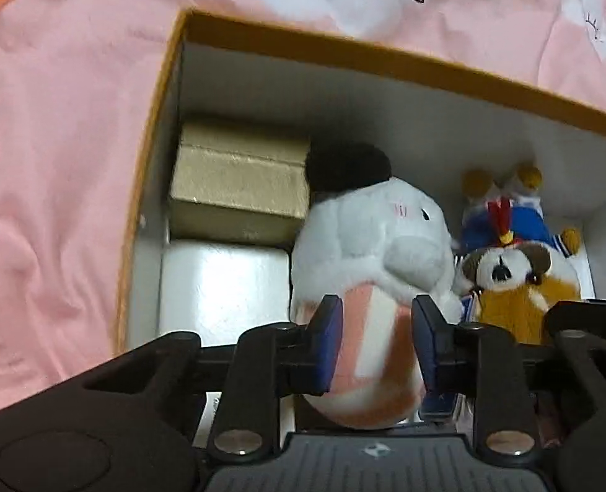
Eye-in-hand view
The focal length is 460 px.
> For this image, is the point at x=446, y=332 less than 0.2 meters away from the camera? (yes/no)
Yes
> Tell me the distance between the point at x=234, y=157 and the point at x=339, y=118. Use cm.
About 5.0 centimeters apart.
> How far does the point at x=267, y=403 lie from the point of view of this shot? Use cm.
The point at x=267, y=403 sits about 7.8 centimeters away.
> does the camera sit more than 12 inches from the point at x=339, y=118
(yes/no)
No
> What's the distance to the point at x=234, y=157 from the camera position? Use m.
Approximately 0.189 meters.
